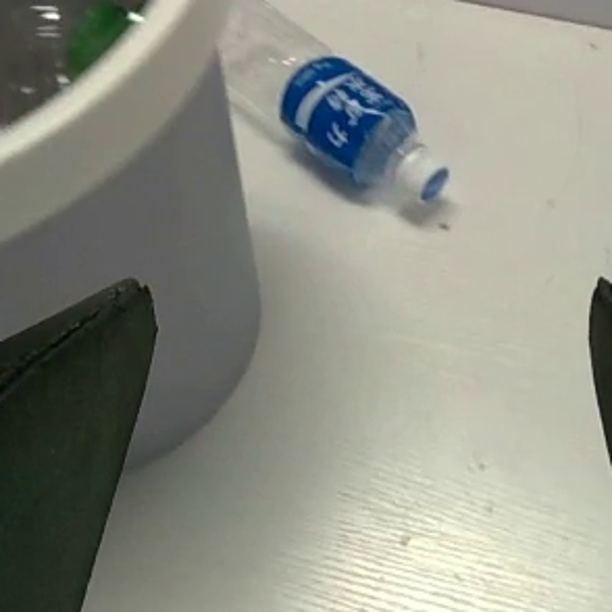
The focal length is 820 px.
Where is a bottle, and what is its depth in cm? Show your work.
Pixel: (290, 84)
Endpoints: (305, 142), (356, 69)
Apparent span = √((356 - 305)² + (142 - 69)²) = 89 px
Actual span ≈ 5.8 cm
Depth = focal length × actual span / apparent span = 820 × 5.8 / 89 = 53.4 cm
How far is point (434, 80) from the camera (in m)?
0.609
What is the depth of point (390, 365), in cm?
47.5
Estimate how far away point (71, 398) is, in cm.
11.5
